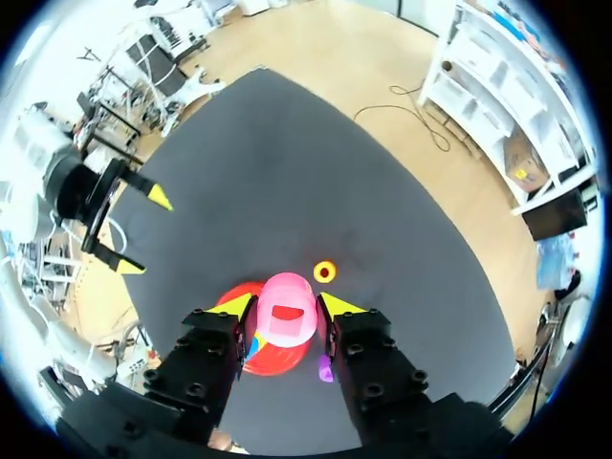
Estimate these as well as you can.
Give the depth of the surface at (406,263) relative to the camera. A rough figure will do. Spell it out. Eleven inches
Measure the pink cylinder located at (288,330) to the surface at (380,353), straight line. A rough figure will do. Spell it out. Two inches
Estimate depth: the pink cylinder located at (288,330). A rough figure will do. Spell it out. Four inches
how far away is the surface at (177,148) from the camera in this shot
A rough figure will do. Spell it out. Seventeen inches
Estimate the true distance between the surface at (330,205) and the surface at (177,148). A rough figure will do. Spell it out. Sixteen inches
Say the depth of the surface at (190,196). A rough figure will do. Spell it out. Fifteen inches
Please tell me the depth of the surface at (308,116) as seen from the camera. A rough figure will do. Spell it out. Fifteen inches
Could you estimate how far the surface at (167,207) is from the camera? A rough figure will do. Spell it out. Nine inches
